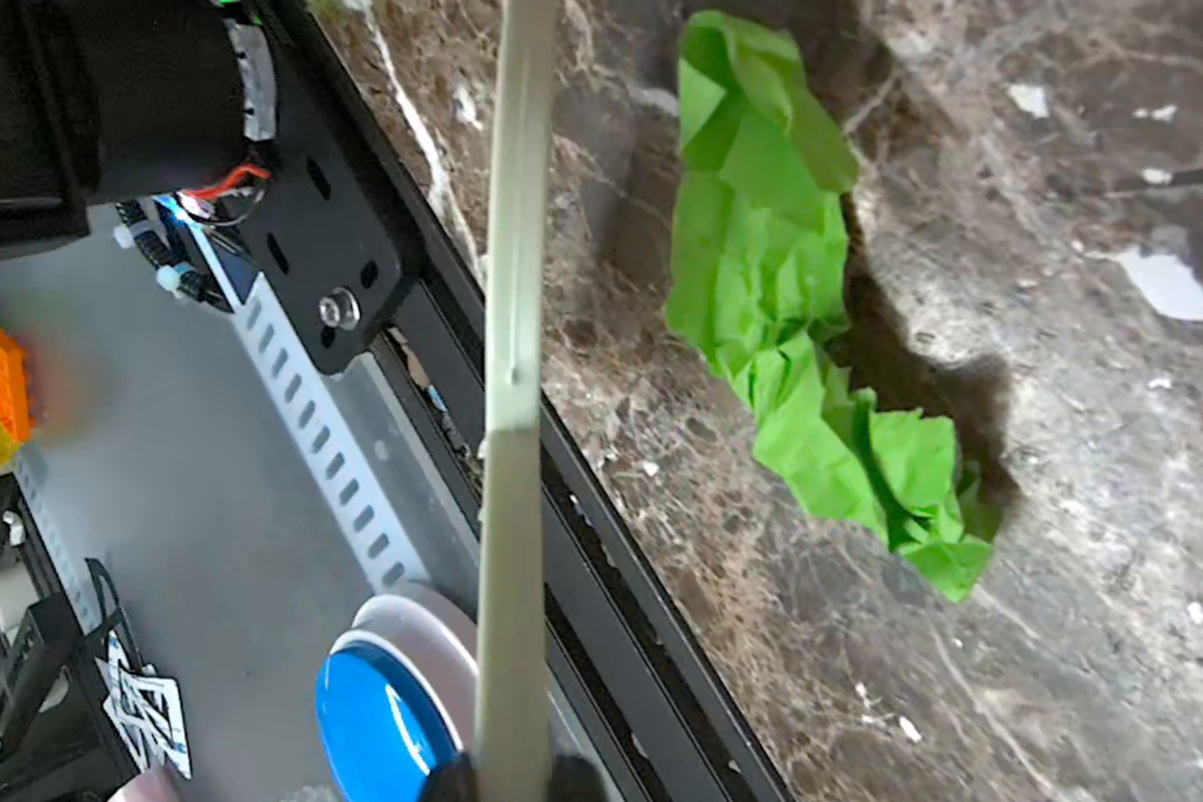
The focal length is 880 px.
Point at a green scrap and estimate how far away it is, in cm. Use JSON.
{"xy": [800, 298], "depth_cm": 17.9}
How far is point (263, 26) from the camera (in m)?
0.286
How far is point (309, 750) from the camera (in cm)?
39.9
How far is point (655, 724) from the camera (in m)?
0.248
